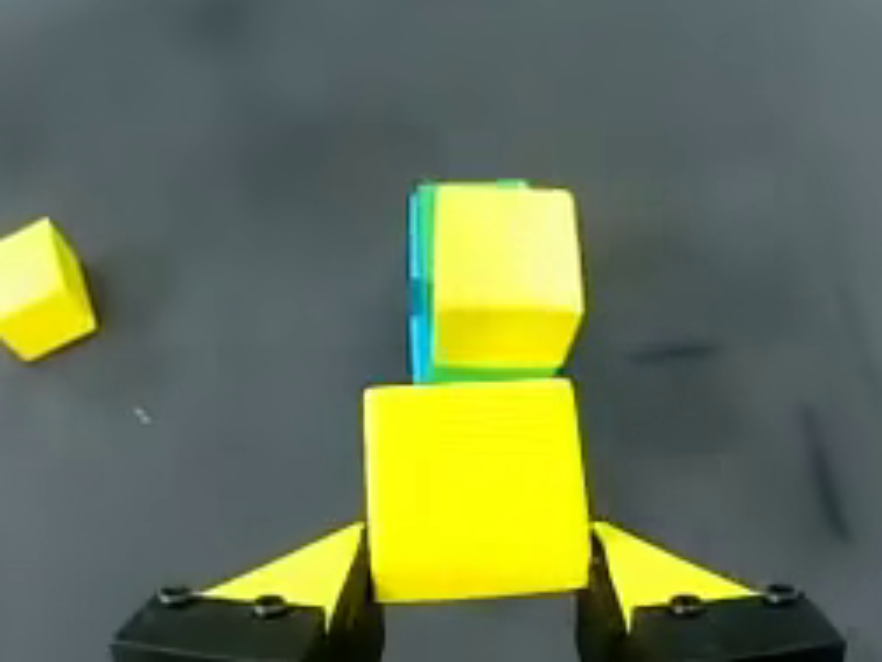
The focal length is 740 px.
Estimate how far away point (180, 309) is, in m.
0.233
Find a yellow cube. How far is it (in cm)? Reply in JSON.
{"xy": [477, 516], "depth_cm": 9.7}
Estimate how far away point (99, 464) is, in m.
0.204
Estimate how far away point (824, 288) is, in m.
0.261
